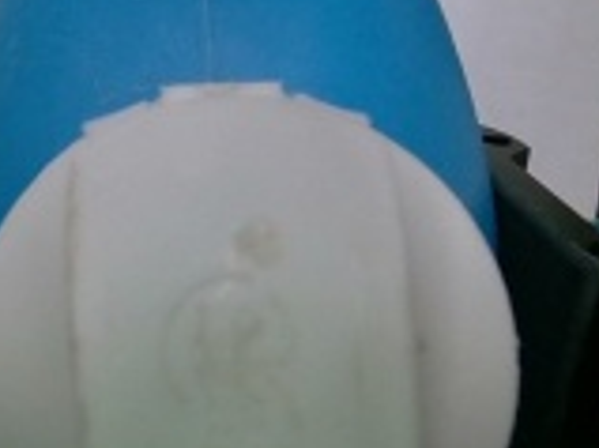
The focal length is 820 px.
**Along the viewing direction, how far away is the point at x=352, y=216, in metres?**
0.063 meters

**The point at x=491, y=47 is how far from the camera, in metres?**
0.387 meters

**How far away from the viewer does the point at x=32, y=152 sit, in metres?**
0.077 meters

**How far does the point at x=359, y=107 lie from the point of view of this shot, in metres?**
0.082 meters

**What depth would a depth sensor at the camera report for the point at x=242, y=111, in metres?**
0.068 meters

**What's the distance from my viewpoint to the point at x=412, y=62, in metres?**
0.088 meters

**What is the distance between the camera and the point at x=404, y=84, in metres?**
0.086 meters

